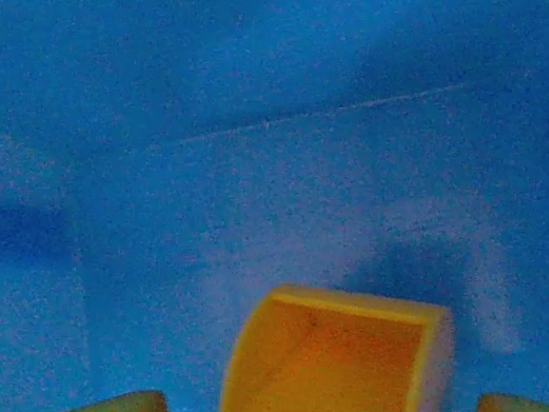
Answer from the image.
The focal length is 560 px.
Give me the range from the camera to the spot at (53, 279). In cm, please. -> ~13.9 cm
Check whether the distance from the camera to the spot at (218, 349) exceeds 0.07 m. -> yep
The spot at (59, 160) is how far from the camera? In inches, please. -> ~5.7 in
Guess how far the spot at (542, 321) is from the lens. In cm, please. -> ~12.4 cm
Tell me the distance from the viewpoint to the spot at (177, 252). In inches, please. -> ~5.8 in
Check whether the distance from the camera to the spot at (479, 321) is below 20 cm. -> yep
